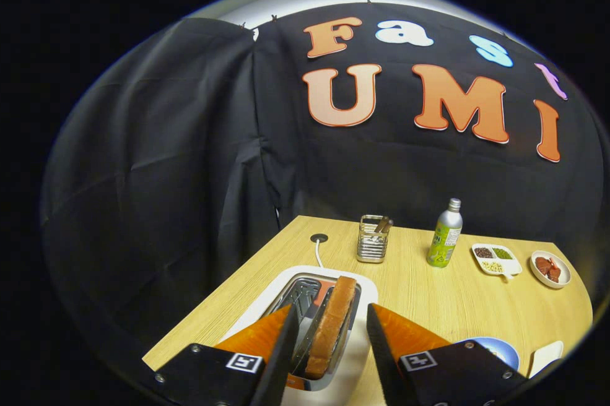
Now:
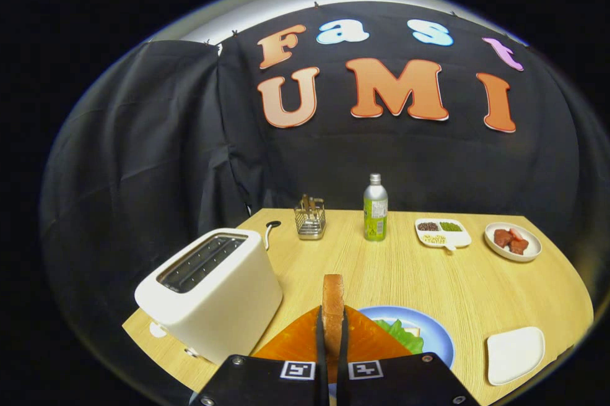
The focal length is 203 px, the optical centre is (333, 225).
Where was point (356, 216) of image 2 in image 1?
[410, 235]
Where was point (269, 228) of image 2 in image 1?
[317, 244]
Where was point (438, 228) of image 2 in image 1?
[492, 254]
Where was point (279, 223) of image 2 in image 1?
[326, 237]
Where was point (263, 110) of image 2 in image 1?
[308, 104]
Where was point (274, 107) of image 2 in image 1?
[322, 102]
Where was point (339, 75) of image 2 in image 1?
[401, 78]
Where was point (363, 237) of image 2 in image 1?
[427, 262]
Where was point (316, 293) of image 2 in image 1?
hidden
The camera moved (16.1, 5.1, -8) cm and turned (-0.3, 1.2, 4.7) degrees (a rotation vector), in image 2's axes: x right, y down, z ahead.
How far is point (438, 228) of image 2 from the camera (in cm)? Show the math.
Same point in image 1: (492, 254)
Lens distortion: too large to triangulate
Depth: about 57.3 cm
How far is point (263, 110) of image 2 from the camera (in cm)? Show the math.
Same point in image 1: (308, 104)
Lens distortion: too large to triangulate
Depth: about 77.3 cm
